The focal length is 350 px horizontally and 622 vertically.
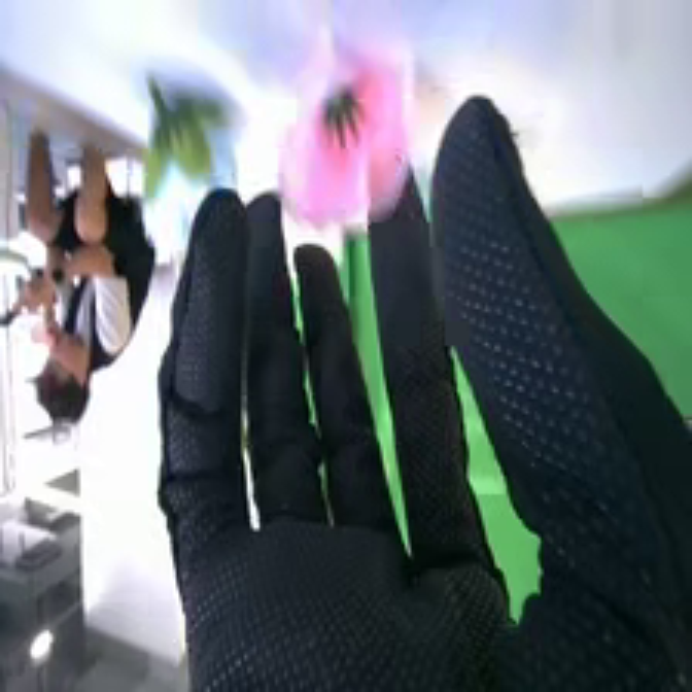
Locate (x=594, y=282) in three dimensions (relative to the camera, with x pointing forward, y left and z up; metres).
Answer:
(1.029, -0.729, 0.102)

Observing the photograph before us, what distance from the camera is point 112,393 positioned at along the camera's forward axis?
3031 mm

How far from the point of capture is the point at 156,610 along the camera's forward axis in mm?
2988

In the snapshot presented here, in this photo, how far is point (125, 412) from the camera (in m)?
3.002

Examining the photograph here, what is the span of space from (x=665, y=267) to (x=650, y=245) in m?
0.052

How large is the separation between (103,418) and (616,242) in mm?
3650

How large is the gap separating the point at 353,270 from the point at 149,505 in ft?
8.414

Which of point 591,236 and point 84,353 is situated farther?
point 84,353

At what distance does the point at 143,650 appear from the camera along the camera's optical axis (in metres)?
3.028

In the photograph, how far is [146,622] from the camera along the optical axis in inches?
118.82

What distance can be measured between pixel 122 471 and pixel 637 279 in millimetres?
3561

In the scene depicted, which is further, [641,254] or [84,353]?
[84,353]

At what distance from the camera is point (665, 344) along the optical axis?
0.986 meters

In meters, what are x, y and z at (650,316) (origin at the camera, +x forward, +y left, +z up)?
(0.994, -0.866, 0.043)

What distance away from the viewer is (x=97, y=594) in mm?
3151

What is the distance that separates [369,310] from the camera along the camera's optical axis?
1304 mm
